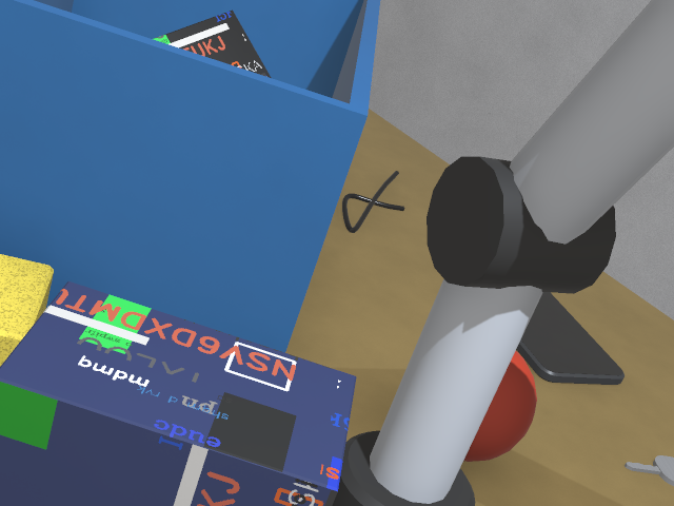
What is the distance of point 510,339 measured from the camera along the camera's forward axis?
418mm

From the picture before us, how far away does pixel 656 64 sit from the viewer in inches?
12.84

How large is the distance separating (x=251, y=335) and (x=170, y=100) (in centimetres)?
14.1

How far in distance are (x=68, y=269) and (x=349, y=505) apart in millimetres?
208

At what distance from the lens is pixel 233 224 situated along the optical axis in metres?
0.522

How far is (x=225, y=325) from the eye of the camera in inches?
21.62

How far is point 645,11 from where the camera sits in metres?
0.334

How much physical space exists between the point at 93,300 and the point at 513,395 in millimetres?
236

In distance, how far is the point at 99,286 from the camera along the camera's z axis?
543 mm

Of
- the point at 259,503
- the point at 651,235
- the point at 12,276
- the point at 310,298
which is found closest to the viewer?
the point at 259,503

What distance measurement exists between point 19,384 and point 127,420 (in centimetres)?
4.0

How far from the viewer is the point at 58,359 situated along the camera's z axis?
35.9 cm

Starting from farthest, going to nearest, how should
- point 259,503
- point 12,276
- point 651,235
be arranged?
point 651,235
point 12,276
point 259,503

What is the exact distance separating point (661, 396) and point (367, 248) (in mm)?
244

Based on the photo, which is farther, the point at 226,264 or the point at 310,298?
the point at 310,298

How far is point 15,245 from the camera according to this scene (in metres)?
0.535

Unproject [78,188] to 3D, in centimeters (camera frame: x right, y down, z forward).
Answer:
(-13.8, -3.4, 51.8)

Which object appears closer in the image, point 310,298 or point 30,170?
point 30,170

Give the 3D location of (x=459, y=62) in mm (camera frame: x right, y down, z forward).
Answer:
(149, -232, 1186)

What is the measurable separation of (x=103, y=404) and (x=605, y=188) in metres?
0.199

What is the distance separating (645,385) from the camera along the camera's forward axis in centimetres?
70.6

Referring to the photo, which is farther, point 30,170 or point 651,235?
point 651,235

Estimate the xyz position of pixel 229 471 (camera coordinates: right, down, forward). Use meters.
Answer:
(-0.038, 0.078, 0.346)
